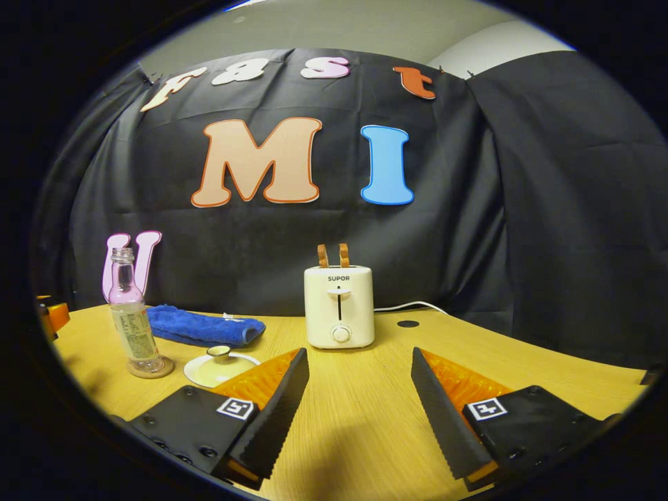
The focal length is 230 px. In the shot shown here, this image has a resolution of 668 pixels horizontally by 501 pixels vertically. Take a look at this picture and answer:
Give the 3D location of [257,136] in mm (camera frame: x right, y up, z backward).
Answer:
(-257, 408, -604)

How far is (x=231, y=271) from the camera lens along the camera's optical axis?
24.74 inches

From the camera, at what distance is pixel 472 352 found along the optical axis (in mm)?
288

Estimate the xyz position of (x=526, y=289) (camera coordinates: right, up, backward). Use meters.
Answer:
(0.567, -0.130, -0.477)

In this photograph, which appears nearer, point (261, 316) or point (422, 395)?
point (422, 395)

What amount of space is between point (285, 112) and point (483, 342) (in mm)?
916

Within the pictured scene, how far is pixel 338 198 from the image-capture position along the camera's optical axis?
632 mm

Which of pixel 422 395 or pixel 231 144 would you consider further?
pixel 231 144

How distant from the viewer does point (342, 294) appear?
0.373 meters

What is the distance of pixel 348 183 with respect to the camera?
0.635 m

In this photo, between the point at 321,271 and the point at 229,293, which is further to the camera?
the point at 229,293

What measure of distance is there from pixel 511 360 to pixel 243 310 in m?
0.697

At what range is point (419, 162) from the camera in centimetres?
65.2

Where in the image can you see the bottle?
(131, 319)

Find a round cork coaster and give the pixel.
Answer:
(163,369)

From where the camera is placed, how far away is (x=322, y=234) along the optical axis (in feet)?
2.094

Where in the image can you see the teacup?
[218,364]

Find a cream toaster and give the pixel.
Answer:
[339,305]

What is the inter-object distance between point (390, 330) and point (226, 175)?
0.668 m

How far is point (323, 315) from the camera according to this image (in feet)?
1.243

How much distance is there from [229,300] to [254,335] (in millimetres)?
275
